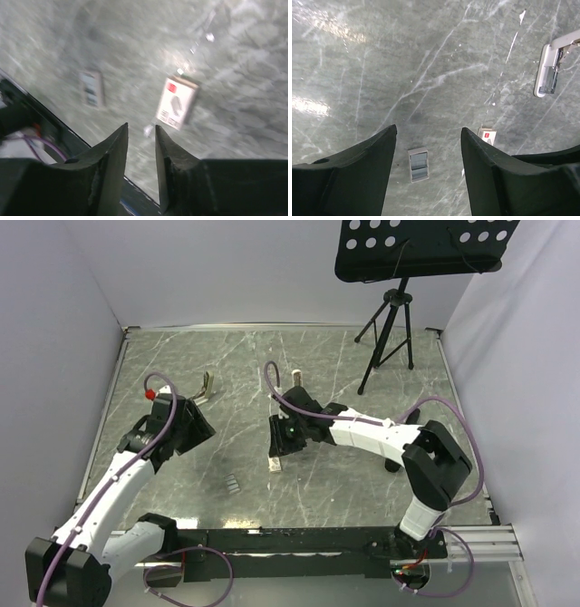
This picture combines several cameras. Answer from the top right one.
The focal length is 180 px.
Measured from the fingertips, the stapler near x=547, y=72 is thirty-one centimetres away.
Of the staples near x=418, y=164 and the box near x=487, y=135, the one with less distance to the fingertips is the staples.
